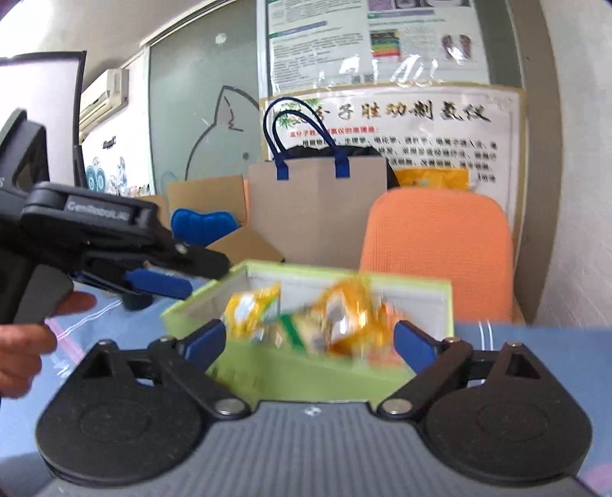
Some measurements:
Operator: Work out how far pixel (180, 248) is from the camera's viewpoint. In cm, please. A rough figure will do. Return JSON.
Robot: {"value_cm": 15}
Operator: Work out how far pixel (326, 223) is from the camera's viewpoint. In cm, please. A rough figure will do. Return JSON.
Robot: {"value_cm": 81}
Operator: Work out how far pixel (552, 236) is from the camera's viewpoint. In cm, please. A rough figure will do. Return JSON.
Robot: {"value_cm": 74}
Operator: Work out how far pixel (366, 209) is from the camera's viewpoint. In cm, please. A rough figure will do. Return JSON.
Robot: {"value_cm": 76}
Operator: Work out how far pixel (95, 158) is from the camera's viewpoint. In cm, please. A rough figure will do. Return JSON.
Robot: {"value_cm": 172}
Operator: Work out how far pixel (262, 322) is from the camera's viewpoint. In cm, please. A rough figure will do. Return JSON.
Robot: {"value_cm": 28}
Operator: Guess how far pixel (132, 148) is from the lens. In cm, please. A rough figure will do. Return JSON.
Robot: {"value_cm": 148}
